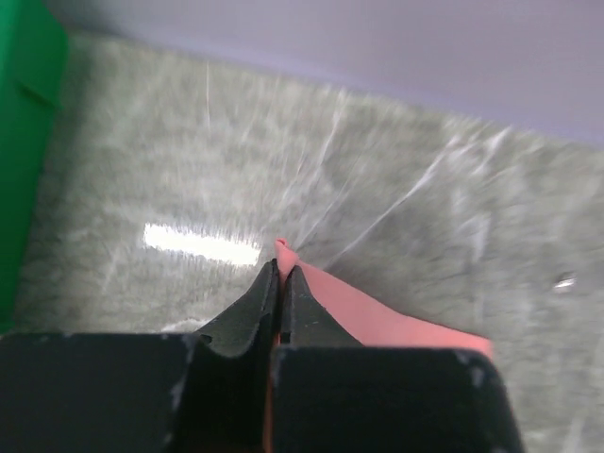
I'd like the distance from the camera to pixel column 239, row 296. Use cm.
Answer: ~21.9 cm
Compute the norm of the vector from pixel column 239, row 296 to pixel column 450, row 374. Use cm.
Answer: ~19.6 cm
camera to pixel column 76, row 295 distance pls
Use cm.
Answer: ~21.5 cm
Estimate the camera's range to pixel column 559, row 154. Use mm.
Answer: ~233 mm
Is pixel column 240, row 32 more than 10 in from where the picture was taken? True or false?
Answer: False
